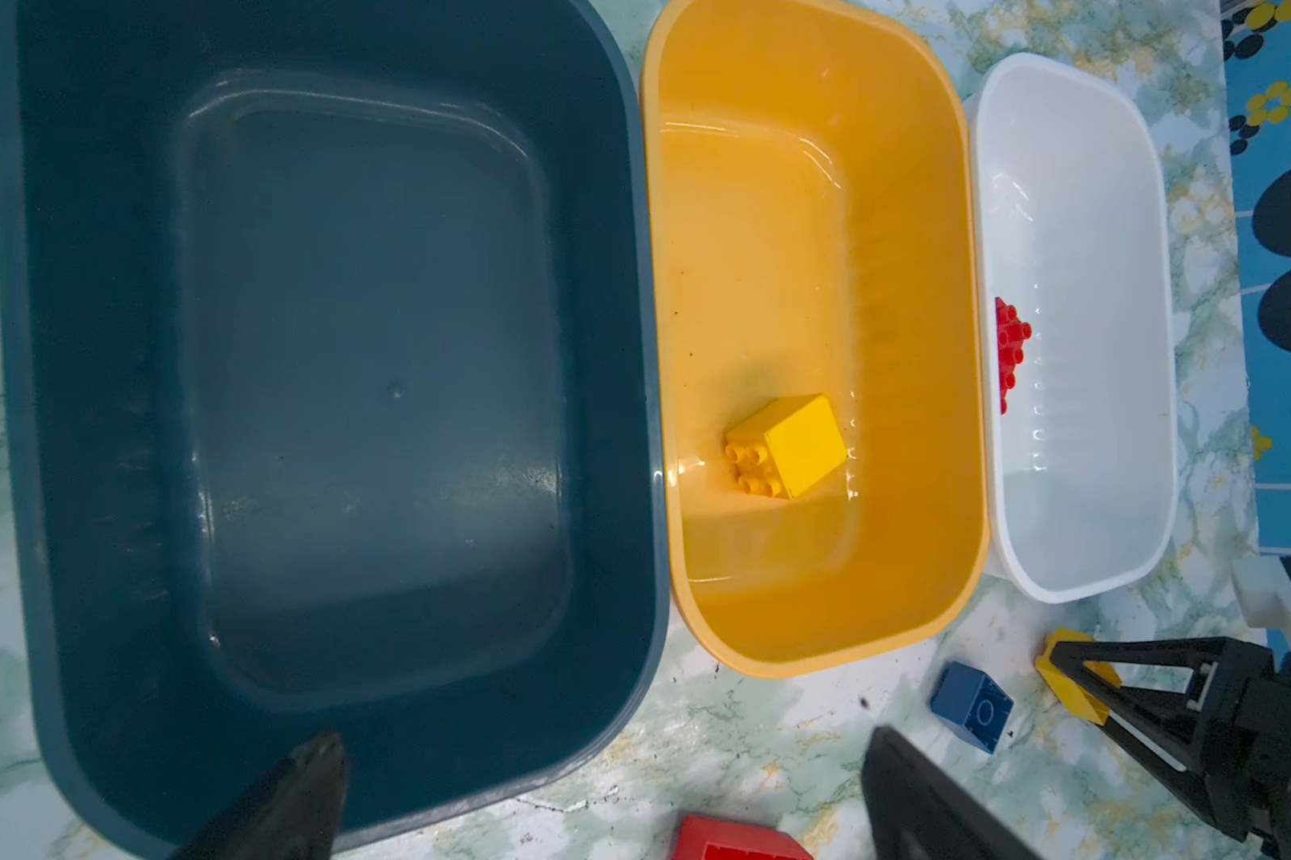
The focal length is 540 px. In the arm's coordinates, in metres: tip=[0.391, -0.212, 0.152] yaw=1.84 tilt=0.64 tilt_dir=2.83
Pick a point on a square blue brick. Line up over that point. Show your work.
Square blue brick: at (971, 703)
Where the gripper would land: (468, 601)
Error right in the image ≈ 0.270 m
Error up in the image ≈ -0.073 m
Image right, in the arm's axes = (cos(yaw), sin(yaw)) = (cos(1.84), sin(1.84)) = (-0.266, 0.964)
Image up, in the arm's axes = (-sin(yaw), cos(yaw)) = (-0.964, -0.266)
Move = error right · image right + error up · image up = 0.270 · (-0.266, 0.964) + (-0.073) · (-0.964, -0.266) = (-0.001, 0.280) m
Target = tip + move = (0.391, -0.212) + (-0.001, 0.280) = (0.390, 0.068) m
Distance to move = √((-0.001)² + 0.280²) = 0.280 m
Lined up before moving (within 0.02 m)? 0.280 ≥ 0.02, so no
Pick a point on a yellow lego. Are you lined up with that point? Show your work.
Yellow lego: at (784, 449)
Where the gripper would land: (468, 601)
Error right in the image ≈ 0.131 m
Error up in the image ≈ 0.057 m
Image right, in the arm's axes = (cos(yaw), sin(yaw)) = (cos(1.84), sin(1.84)) = (-0.266, 0.964)
Image up, in the arm's axes = (-sin(yaw), cos(yaw)) = (-0.964, -0.266)
Move = error right · image right + error up · image up = 0.131 · (-0.266, 0.964) + 0.057 · (-0.964, -0.266) = (-0.090, 0.111) m
Target = tip + move = (0.391, -0.212) + (-0.090, 0.111) = (0.301, -0.101) m
Distance to move = √((-0.090)² + 0.111²) = 0.143 m
Lined up (within 0.02 m)? 0.143 ≥ 0.02, so no
